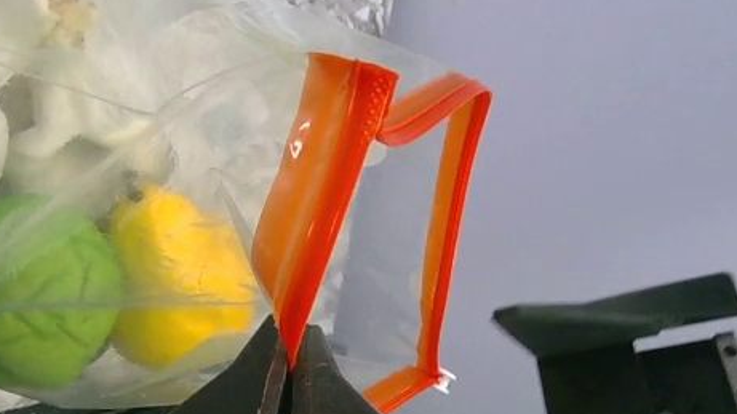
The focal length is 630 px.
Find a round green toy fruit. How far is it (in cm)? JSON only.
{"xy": [29, 277], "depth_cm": 23.0}
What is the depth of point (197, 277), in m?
0.25
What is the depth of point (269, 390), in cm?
9.5
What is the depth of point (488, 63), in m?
0.81
